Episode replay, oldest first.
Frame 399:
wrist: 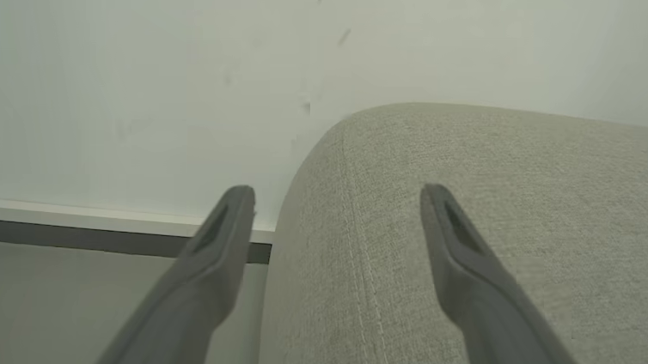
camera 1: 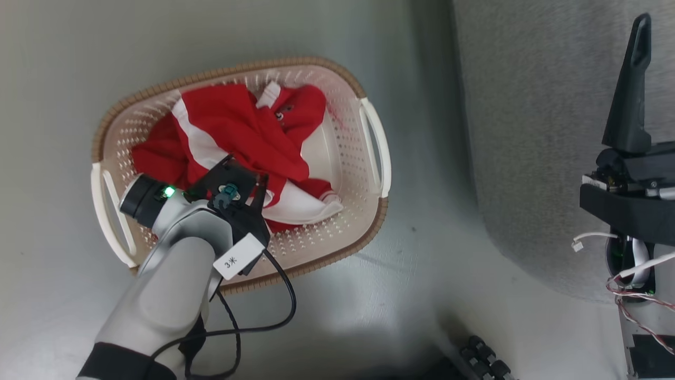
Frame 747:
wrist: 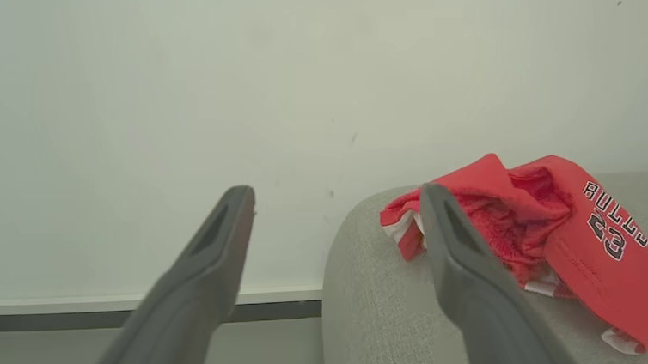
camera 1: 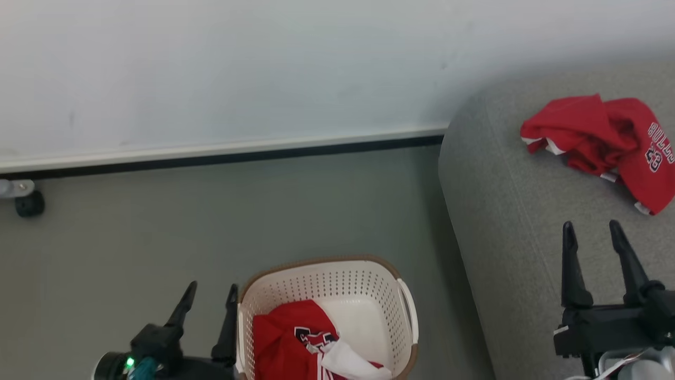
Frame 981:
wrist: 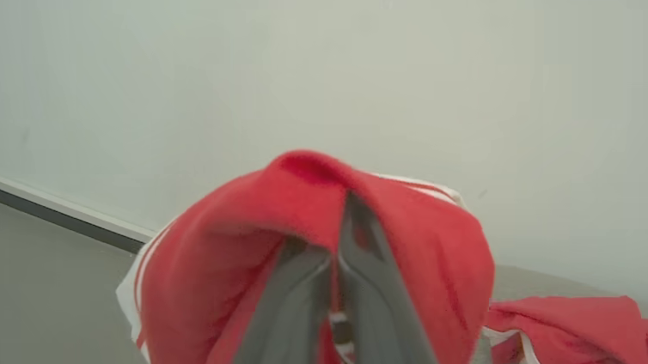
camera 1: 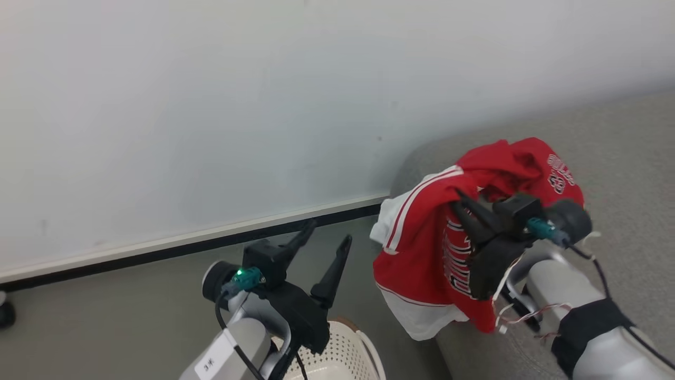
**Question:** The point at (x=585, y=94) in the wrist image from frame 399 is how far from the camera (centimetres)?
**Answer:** 46.5 cm.

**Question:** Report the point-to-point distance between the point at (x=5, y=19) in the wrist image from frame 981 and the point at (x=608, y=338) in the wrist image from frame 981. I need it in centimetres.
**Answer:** 91.9 cm.

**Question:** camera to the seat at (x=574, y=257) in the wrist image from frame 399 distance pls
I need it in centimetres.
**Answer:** 16.9 cm.

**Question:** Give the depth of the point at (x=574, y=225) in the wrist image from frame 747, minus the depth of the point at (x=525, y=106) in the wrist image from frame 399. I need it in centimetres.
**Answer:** -19.5 cm.

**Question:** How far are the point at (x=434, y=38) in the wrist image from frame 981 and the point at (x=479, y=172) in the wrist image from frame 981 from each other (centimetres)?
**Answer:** 19.0 cm.

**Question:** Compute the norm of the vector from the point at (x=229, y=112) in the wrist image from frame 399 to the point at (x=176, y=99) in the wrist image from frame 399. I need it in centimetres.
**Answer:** 5.7 cm.

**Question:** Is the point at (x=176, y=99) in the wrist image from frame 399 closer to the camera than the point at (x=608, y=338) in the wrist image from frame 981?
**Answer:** No.

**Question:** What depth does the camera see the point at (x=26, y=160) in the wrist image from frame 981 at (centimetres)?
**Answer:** 82.0 cm.

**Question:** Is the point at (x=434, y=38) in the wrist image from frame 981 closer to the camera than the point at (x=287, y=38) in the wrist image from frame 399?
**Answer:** No.

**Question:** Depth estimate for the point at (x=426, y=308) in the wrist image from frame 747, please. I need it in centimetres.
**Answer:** 32.0 cm.

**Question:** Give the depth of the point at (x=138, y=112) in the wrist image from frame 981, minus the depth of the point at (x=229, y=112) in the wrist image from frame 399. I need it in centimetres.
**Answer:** 22.6 cm.

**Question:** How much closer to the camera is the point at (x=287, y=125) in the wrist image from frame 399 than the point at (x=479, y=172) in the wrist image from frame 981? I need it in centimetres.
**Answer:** 8.1 cm.

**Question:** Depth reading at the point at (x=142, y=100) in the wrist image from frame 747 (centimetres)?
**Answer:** 58.7 cm.

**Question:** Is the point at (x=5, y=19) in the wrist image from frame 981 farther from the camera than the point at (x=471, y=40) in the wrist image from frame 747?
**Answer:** Yes.

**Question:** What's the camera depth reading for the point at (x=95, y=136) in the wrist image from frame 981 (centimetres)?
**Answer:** 74.4 cm.

